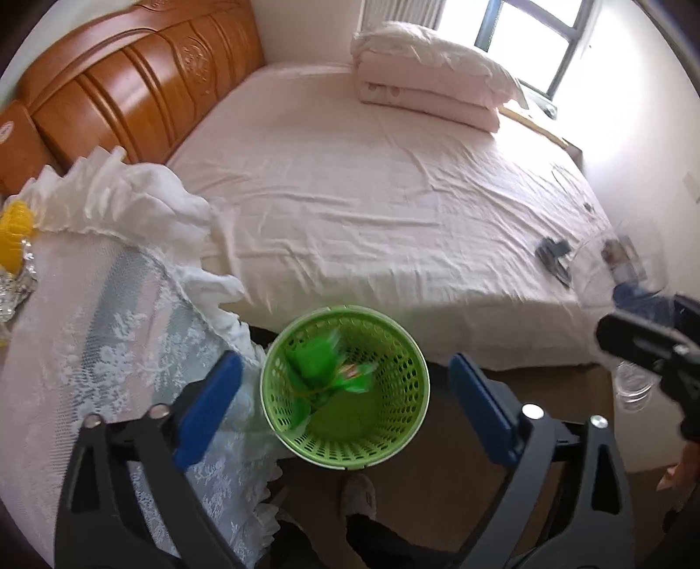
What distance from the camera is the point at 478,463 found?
784 mm

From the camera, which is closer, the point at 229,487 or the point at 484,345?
the point at 229,487

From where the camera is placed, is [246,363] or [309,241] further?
[309,241]

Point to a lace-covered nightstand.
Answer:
(88,350)

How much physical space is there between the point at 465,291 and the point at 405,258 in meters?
0.141

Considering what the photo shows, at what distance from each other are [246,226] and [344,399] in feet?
1.475

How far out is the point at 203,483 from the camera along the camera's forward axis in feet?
0.753

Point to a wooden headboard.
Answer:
(131, 88)

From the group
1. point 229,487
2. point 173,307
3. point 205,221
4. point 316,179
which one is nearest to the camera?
point 173,307

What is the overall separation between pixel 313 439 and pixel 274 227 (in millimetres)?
444

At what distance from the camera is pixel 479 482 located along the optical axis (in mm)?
744

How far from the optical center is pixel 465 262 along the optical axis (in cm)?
55.6

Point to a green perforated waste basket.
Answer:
(346, 385)

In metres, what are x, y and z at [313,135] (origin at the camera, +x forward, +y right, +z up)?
(0.748, -0.100, 0.468)

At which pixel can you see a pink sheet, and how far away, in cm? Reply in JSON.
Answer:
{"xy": [372, 184], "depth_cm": 65.4}

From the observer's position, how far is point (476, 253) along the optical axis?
0.579 meters

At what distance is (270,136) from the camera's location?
0.725m

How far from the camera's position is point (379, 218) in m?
0.596

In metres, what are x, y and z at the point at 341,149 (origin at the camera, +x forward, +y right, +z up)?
(0.719, -0.014, 0.394)

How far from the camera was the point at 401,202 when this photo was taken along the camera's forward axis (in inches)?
24.88

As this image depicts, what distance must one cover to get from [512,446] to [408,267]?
1.587 ft
